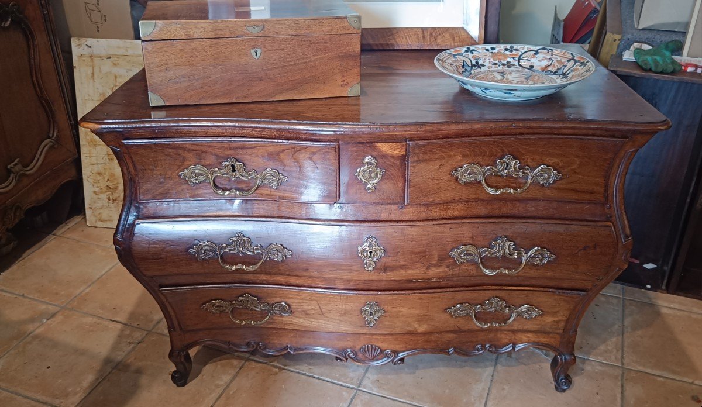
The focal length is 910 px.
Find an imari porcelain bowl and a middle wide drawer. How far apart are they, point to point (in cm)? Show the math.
Imari porcelain bowl: at (513, 69), depth ~ 205.1 cm
Middle wide drawer: at (374, 254), depth ~ 196.2 cm
Gap in the image plane ~ 51.9 cm
Depth gap = 205.1 - 196.2 = 8.9 cm
Straight-line distance = sqrt(gap in the image plane**2 + depth gap**2) = sqrt(51.9**2 + 8.9**2) = 52.7 cm
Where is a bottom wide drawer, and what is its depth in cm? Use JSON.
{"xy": [368, 309], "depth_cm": 204.7}
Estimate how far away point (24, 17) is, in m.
2.526
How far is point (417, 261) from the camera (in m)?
1.979
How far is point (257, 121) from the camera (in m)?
1.828
